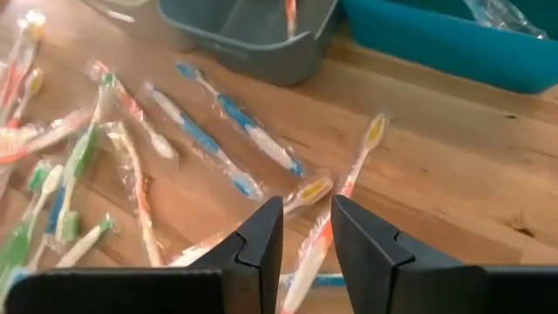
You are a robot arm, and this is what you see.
Q1. Give me the side offset to the orange brush at <317, 247>, measured from the fingertips. A rough figure will do. Write numbers in words.
A1. right by fifteen millimetres

Q2. image from the wrist: is it up or down to get on the orange brush at <317, 247>
A2. down

Q3. How much does the wrist need to advance for the fingertips to be even with the orange brush at <317, 247>? A rough figure will do. Write numbers in words.
A3. eighty-three millimetres

